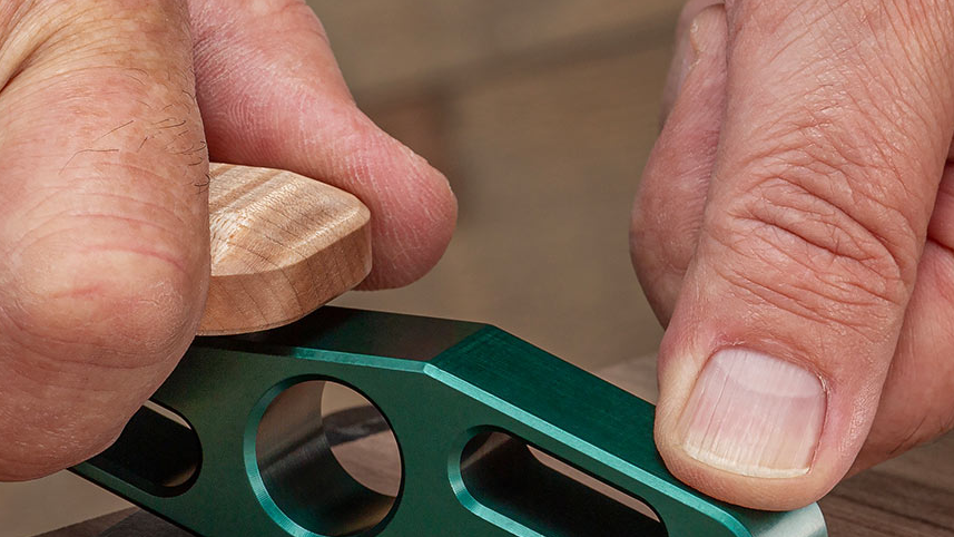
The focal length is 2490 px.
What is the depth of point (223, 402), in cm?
29.8
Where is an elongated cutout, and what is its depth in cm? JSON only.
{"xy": [563, 506], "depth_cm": 30.5}
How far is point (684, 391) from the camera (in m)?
0.30
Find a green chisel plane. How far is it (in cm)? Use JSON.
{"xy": [478, 498], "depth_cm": 29.5}
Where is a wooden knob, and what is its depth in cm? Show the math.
Pixel: (278, 246)
Endpoints: (198, 326), (348, 192)
Apparent size = sqrt((348 - 198)^2 + (326 - 192)^2) = 201 px
Actual size: about 2.3 cm
Distance from the camera = focal length * actual size / apparent size = 2490 * 2.3 / 201 = 28.5 cm
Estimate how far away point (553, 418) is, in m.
0.29
